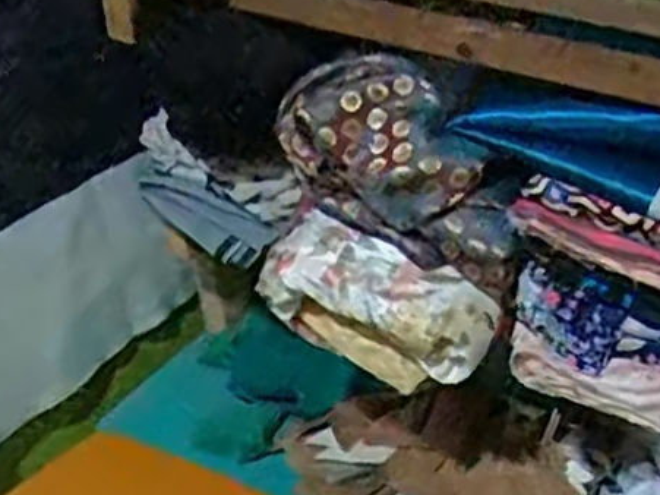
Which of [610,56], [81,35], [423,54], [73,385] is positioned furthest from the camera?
[73,385]

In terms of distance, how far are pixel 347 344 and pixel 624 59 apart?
0.334m

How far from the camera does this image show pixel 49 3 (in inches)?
34.75

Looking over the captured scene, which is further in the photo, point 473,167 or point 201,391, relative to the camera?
point 201,391

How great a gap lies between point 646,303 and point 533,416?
1.095 ft

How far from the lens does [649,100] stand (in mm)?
608

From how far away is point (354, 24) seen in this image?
0.713m

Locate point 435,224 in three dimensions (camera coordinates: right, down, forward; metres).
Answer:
(0.084, -0.018, 0.694)

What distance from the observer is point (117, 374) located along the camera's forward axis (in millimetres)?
1110

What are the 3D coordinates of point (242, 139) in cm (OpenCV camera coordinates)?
(-7.9, -9.9, 82.9)

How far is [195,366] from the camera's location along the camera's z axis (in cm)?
109.4

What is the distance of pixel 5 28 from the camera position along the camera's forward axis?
2.858ft

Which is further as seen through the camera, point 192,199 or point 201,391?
point 201,391

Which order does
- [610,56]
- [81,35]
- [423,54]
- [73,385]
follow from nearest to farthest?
[610,56] → [423,54] → [81,35] → [73,385]

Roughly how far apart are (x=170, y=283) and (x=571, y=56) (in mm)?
642

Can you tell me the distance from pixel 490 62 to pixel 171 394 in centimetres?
59.6

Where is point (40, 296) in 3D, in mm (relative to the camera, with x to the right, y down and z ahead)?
(-312, 53, 1008)

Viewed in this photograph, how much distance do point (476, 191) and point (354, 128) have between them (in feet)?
0.363

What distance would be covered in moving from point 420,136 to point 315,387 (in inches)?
17.91

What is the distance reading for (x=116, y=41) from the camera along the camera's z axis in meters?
0.888

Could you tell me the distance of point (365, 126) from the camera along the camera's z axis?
0.712m

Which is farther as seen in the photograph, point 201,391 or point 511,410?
point 201,391

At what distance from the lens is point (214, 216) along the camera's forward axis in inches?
35.72
